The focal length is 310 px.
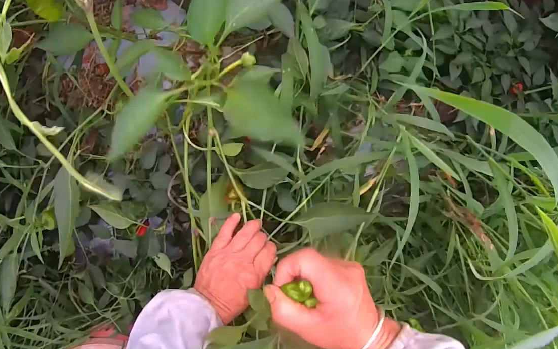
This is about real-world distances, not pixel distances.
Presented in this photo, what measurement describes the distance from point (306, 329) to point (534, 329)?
1.167 feet

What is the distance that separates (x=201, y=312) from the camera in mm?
323

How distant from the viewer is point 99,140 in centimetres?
50.6

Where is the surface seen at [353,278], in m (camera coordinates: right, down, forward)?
(0.059, 0.084, 0.234)

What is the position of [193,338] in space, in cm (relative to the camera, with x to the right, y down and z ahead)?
(-10.2, 18.2, 30.3)

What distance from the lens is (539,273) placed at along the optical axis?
33.0cm

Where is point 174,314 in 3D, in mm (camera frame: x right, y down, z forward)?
(-124, 158, 315)

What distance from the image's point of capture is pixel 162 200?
0.459m

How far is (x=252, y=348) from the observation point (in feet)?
1.009

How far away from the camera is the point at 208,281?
354mm

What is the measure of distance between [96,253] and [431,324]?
0.725 metres

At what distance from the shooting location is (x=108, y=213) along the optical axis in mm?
448

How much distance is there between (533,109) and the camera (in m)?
0.389

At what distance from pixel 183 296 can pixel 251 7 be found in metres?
0.302

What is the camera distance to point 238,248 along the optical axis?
1.200 ft
